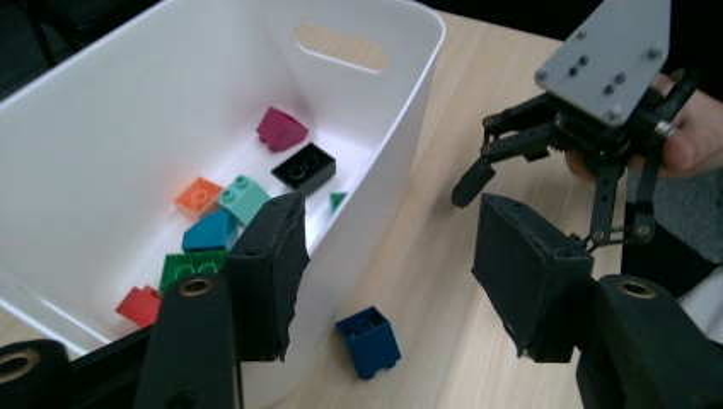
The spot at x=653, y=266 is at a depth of 36.3cm.
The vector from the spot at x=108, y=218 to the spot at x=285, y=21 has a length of 20.1cm.
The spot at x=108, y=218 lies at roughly 25.6cm from the camera.
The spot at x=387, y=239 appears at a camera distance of 31.4cm.
